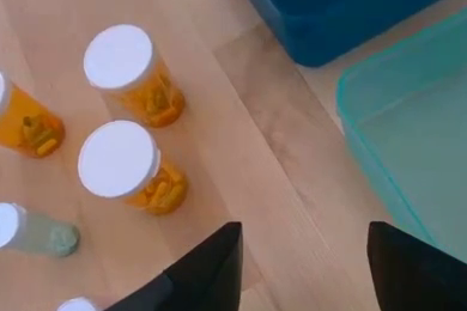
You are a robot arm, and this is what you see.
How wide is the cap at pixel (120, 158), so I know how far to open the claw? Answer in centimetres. 4.3 centimetres
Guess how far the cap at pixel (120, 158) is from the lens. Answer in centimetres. 20.3 centimetres
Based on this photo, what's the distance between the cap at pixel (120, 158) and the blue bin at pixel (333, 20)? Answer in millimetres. 146 millimetres
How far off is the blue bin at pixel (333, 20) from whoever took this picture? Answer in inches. 9.1 inches
